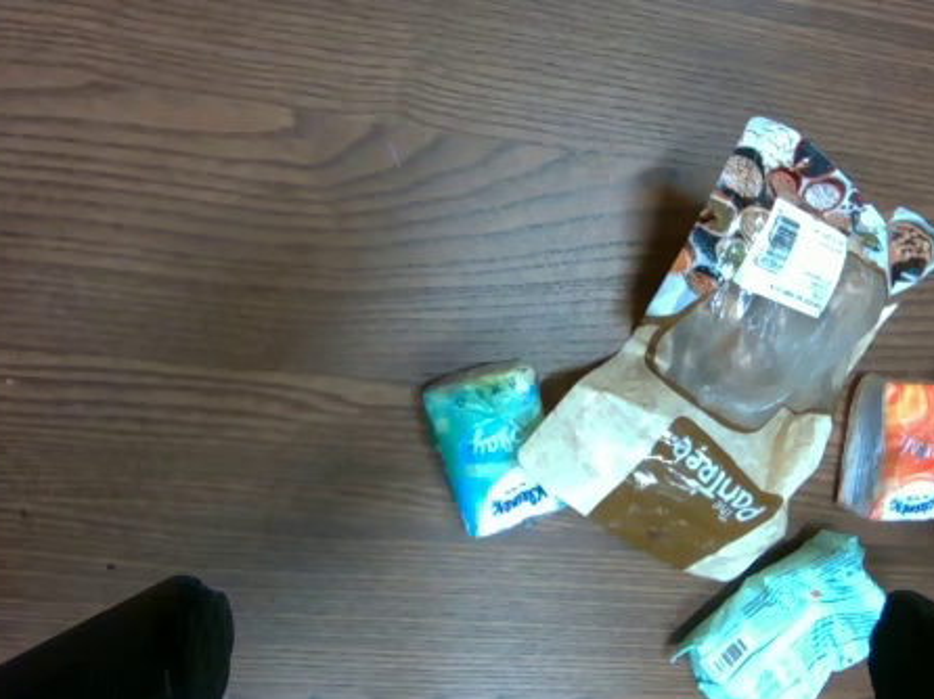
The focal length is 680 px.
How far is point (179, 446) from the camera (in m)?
0.318
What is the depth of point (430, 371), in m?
0.335
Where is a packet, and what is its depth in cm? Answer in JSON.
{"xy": [786, 635], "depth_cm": 35.9}
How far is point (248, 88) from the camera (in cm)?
30.9
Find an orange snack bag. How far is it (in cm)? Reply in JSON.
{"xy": [899, 463], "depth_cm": 35.2}
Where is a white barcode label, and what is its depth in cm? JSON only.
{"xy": [796, 254], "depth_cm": 29.4}
